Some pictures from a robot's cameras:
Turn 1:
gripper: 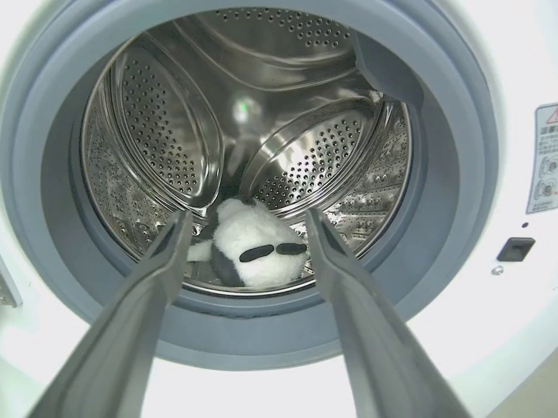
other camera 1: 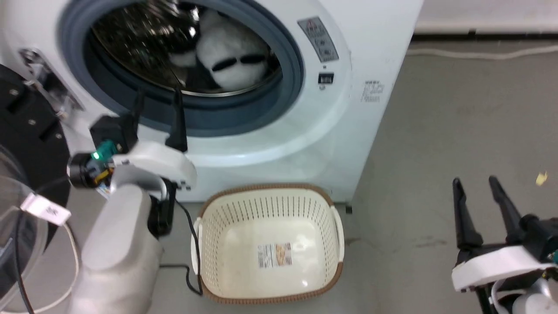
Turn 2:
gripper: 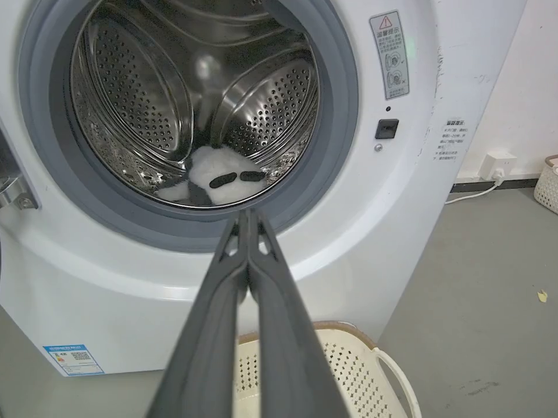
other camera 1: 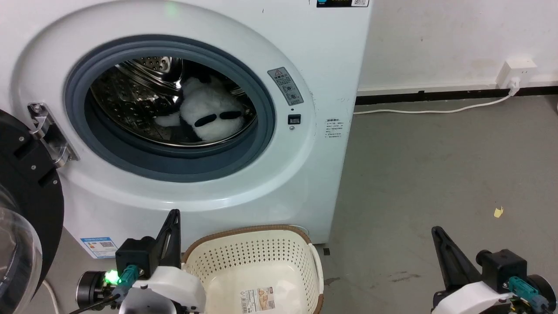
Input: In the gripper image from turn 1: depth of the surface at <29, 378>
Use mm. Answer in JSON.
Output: {"result_mm": 243}
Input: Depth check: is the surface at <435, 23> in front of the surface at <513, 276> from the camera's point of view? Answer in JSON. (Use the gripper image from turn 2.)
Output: {"result": true}
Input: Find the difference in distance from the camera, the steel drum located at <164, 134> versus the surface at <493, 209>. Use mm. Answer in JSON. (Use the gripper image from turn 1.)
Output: {"result_mm": 309}
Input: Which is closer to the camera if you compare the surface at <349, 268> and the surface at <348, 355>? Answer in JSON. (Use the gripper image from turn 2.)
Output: {"result": "surface at <349, 268>"}
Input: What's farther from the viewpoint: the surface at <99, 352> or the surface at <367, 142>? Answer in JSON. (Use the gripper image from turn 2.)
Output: {"result": "surface at <99, 352>"}
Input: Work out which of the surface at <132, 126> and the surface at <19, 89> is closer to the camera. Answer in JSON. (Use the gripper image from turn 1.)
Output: {"result": "surface at <19, 89>"}
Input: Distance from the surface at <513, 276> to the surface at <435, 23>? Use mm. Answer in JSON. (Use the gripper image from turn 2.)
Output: {"result_mm": 815}
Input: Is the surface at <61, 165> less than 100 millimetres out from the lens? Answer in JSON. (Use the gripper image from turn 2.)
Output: {"result": false}
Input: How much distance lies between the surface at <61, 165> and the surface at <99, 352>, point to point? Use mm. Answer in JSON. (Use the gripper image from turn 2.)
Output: {"result_mm": 349}
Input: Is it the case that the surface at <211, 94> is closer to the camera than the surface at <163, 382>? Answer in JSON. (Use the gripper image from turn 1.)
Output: {"result": false}
